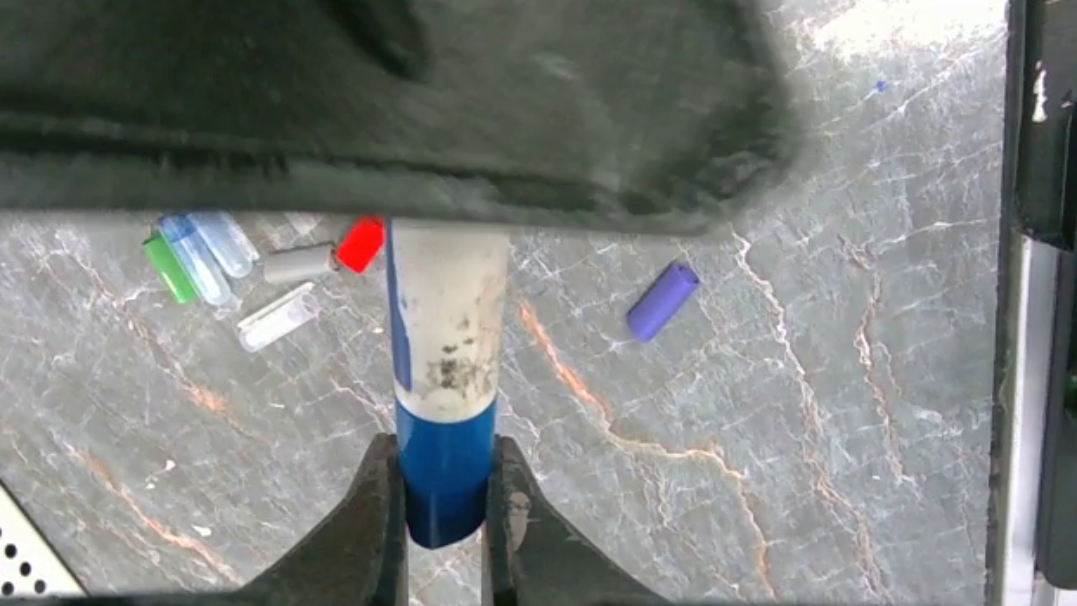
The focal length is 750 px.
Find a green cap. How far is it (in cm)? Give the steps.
Pixel: (168, 267)
Opposite edges: (148, 237), (189, 301)
Size in the image = √((189 - 148)² + (301 - 237)²) = 76 px
Real size ≈ 3.2 cm
Depth = focal length × real size / size in the image = 750 × 3.2 / 76 = 31.6 cm
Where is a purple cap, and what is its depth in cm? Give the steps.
Pixel: (662, 300)
Opposite edges: (632, 336), (690, 267)
Size in the image = √((690 - 632)² + (336 - 267)²) = 90 px
Real size ≈ 3.4 cm
Depth = focal length × real size / size in the image = 750 × 3.4 / 90 = 28.3 cm
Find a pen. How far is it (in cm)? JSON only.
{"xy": [452, 307], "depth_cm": 9.0}
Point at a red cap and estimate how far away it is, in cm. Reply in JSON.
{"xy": [361, 243], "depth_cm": 29.0}
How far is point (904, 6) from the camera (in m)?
0.22
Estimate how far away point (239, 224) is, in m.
0.31
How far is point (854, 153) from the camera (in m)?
0.24
